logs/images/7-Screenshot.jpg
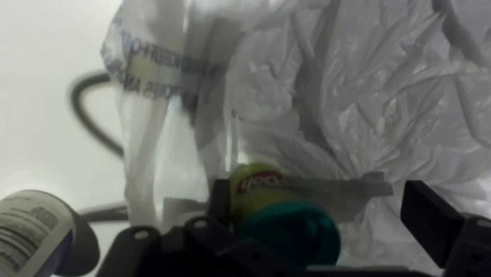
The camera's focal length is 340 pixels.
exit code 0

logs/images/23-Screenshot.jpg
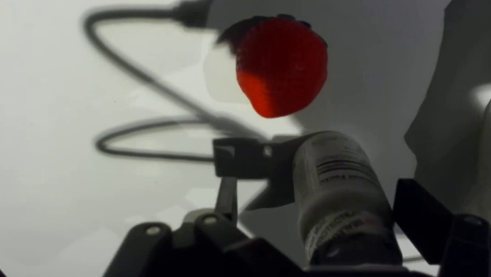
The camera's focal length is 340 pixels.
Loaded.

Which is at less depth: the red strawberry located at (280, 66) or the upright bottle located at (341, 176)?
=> the red strawberry
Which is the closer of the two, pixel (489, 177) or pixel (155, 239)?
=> pixel (155, 239)
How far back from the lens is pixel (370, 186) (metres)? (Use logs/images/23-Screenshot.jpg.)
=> approximately 0.162 m
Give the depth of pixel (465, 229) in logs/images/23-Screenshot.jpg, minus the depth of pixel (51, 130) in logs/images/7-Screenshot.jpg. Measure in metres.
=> -0.076 m
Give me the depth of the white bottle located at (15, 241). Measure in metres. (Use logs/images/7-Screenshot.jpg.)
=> approximately 0.163 m
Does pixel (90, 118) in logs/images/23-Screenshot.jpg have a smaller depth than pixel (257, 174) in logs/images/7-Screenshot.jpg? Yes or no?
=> no
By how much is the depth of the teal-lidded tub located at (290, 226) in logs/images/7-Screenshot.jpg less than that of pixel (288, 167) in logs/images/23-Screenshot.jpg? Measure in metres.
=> 0.084 m
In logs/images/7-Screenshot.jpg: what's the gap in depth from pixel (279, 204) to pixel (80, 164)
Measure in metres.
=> approximately 0.053 m
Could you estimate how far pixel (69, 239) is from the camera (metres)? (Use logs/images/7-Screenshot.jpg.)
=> approximately 0.198 m
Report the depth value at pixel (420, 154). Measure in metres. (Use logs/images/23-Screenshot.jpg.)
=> approximately 0.212 m
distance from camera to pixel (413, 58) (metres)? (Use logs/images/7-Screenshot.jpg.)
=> approximately 0.175 m
